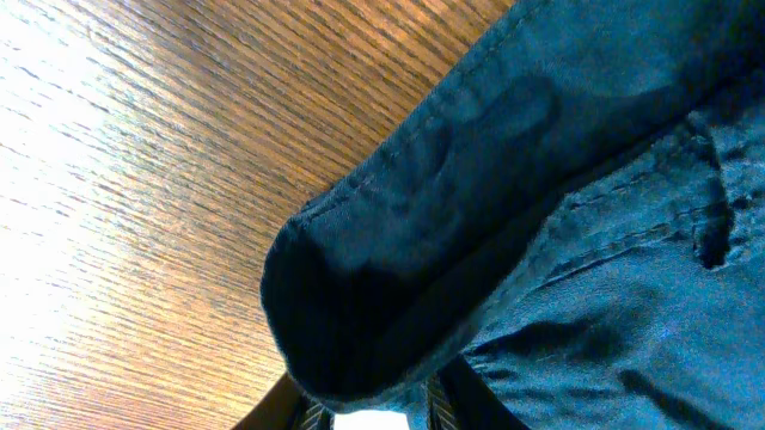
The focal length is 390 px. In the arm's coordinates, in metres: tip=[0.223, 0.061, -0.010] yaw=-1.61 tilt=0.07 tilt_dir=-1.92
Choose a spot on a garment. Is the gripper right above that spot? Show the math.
Garment: at (532, 246)
Spot straight below the gripper: (379, 341)
Offset right in the image ≈ 0.033 m
Offset up in the image ≈ 0.029 m
Image right, in the arm's axes = (cos(yaw), sin(yaw)) = (cos(-1.61), sin(-1.61)) = (-0.039, -0.999)
Image up, in the arm's axes = (-sin(yaw), cos(yaw)) = (0.999, -0.039)
Move = offset right × image right + offset up × image up = 0.033 × (-0.039, -0.999) + 0.029 × (0.999, -0.039) = (0.028, -0.034) m
Goal = tip + move = (0.223, 0.061) + (0.028, -0.034) = (0.251, 0.027) m
Length of the move = √(0.028² + (-0.034)²) = 0.044 m
Lined up (within 0.02 m)? 0.044 ≥ 0.02, so no
